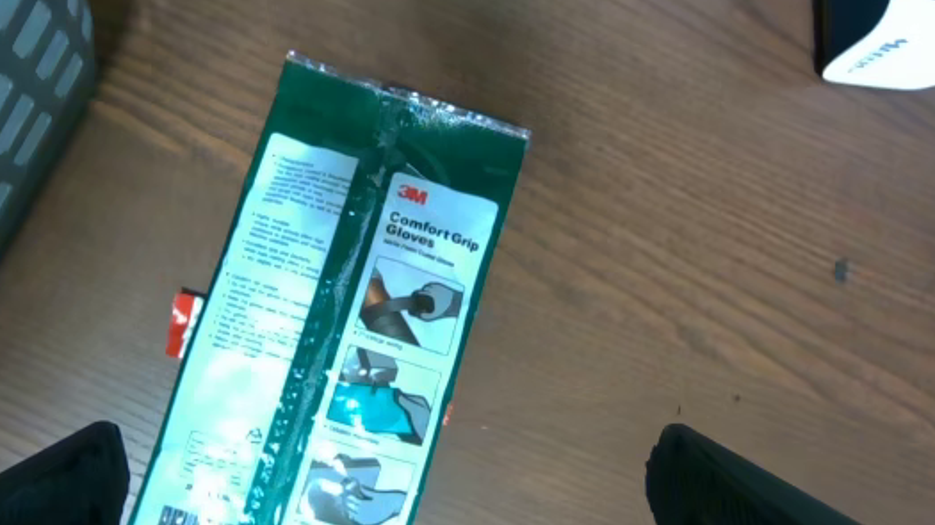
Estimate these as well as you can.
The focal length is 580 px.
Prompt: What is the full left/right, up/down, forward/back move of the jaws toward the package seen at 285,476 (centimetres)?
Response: 5 cm to the left, 15 cm down, 14 cm forward

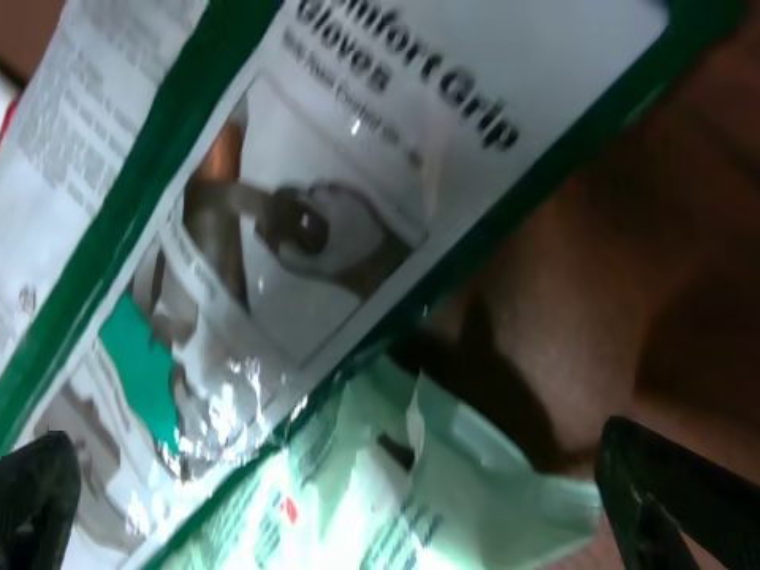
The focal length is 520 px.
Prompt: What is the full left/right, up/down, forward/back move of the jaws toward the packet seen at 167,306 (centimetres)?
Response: 4 cm to the left, 1 cm up, 4 cm forward

